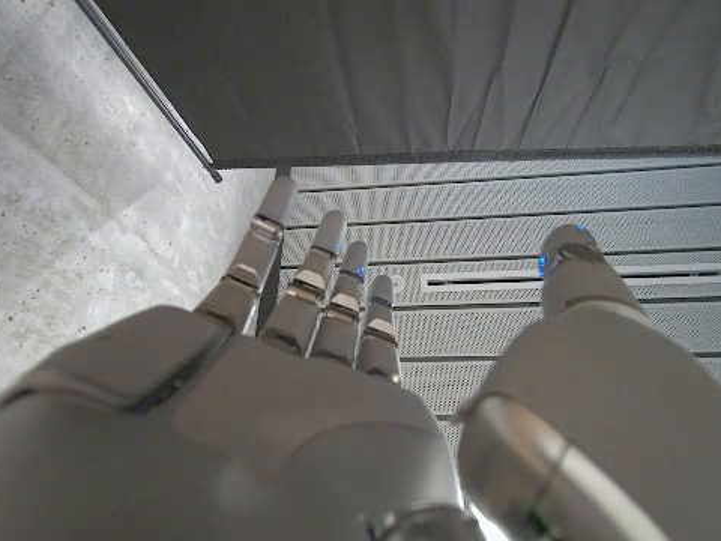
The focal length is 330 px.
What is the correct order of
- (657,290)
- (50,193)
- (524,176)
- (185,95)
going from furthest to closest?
1. (524,176)
2. (657,290)
3. (185,95)
4. (50,193)

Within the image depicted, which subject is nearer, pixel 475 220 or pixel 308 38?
pixel 308 38

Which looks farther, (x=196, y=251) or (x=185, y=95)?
(x=196, y=251)

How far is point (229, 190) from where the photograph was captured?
1.179 m

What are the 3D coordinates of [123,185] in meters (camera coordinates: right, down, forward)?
(-0.512, -0.169, 0.725)

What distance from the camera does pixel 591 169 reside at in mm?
1453

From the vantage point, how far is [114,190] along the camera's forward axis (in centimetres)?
70.3

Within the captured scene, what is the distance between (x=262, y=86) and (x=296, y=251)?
2.883ft

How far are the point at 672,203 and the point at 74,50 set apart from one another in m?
1.905

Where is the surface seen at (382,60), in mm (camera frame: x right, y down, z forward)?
(38, -342, 603)

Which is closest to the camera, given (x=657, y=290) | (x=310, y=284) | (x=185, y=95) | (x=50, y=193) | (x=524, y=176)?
(x=310, y=284)

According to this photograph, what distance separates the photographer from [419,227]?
1469 millimetres

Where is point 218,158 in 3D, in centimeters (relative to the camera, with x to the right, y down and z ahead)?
(-35.6, -25.8, 84.4)

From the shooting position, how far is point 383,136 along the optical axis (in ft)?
2.432

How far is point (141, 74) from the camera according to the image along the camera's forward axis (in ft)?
2.185

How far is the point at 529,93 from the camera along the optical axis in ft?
2.083

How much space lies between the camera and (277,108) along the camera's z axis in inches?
27.80

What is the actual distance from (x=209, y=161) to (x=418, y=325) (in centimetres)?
88.6

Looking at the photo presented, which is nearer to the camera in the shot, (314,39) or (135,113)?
(314,39)

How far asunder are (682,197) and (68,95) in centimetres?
194.8

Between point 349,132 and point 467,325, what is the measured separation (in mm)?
840

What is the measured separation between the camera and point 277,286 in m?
1.440

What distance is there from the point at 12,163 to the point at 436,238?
126.2cm
